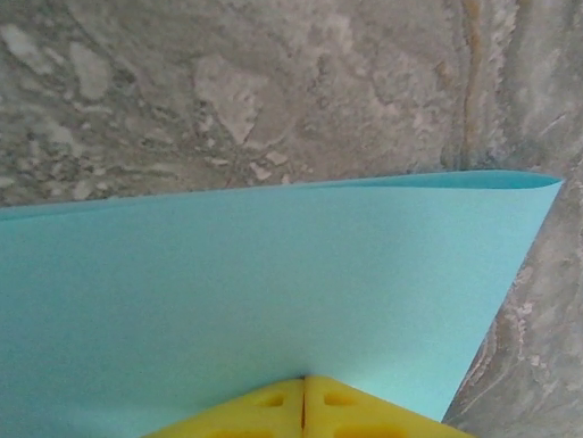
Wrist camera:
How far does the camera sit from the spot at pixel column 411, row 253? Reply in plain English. In this image, the depth of the spot at pixel column 411, row 253 is roughly 81mm.
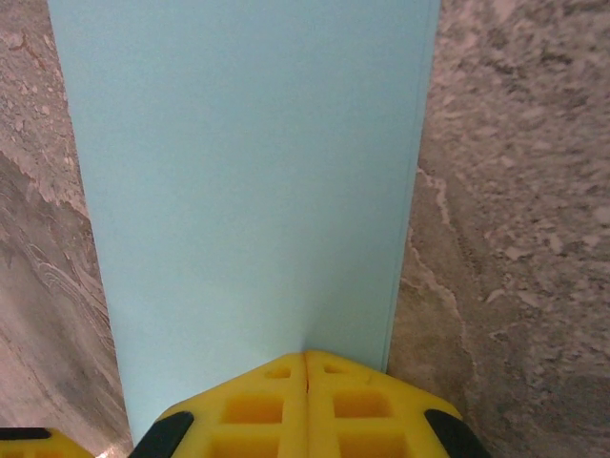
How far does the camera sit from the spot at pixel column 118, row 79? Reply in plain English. In this image, the depth of the spot at pixel column 118, row 79 is roughly 97mm.
